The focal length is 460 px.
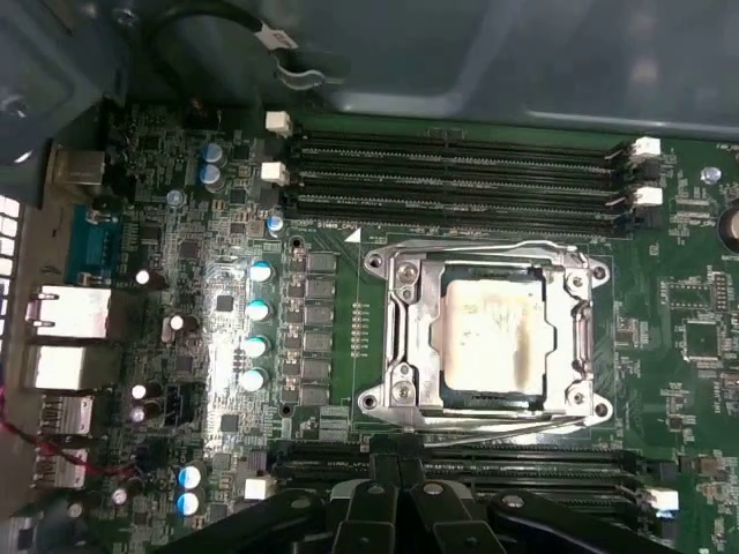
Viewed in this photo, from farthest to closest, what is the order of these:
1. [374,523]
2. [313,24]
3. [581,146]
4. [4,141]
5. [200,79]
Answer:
[581,146]
[200,79]
[313,24]
[4,141]
[374,523]

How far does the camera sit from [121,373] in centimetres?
17.8

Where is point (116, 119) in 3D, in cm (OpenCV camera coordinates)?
(-10.7, -6.9, 19.0)

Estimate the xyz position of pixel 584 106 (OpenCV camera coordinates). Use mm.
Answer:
(88, -72, 186)

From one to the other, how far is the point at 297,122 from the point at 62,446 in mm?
147

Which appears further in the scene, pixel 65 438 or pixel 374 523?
pixel 65 438

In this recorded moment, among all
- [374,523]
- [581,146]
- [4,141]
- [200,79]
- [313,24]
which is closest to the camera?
[374,523]

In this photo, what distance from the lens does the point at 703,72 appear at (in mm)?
160

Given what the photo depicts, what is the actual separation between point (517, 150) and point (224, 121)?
0.126m

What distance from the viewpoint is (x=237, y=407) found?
0.180 m

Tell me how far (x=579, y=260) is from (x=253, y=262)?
0.445 ft

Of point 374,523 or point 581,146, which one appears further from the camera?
point 581,146

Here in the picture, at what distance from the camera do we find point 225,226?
18.8cm

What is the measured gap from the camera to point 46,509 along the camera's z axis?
0.522 feet

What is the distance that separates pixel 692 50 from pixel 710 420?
146mm

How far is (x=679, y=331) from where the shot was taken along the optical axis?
0.635 feet

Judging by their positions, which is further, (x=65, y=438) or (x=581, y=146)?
(x=581, y=146)

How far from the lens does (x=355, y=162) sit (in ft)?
0.625

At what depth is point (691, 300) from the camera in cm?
19.5

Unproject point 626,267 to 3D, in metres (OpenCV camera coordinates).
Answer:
(0.111, -0.007, 0.195)

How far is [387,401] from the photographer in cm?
17.9

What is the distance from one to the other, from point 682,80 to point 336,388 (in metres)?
0.174

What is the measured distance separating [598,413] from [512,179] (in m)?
0.104
